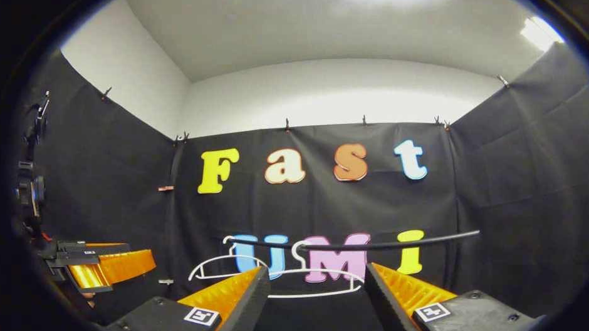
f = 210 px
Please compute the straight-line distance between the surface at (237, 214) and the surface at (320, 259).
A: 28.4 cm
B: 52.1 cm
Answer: B: 52.1 cm
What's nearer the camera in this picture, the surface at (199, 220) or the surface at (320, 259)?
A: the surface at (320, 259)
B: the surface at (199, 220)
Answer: A: the surface at (320, 259)
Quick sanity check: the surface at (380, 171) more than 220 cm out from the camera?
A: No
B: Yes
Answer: A: No
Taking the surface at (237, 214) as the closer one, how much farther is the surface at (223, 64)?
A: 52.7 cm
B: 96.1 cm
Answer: B: 96.1 cm
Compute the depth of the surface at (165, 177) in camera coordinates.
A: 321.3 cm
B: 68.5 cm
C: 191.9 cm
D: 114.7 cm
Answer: D: 114.7 cm
